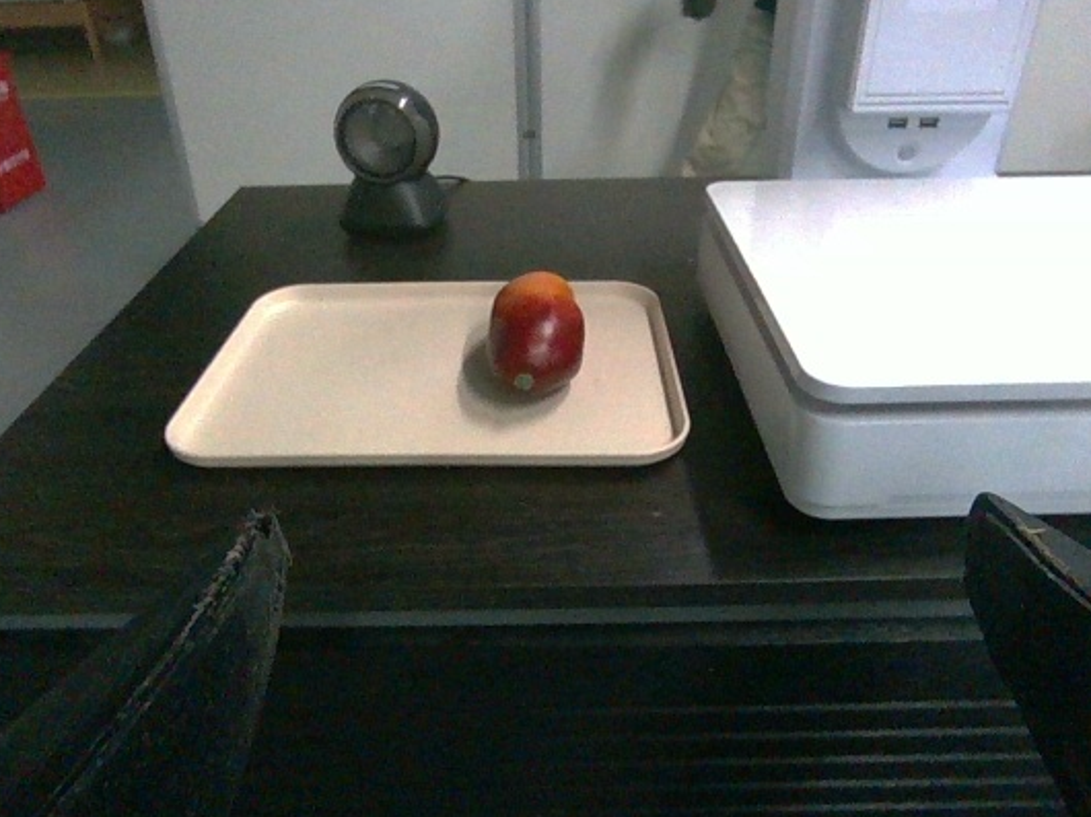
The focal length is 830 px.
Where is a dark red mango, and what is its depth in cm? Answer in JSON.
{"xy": [538, 334], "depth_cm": 49.5}
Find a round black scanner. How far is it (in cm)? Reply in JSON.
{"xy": [388, 157], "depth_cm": 74.6}
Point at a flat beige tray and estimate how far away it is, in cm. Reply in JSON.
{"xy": [344, 385], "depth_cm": 53.7}
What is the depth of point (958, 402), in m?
0.38
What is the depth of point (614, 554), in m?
0.40
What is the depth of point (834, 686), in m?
0.40
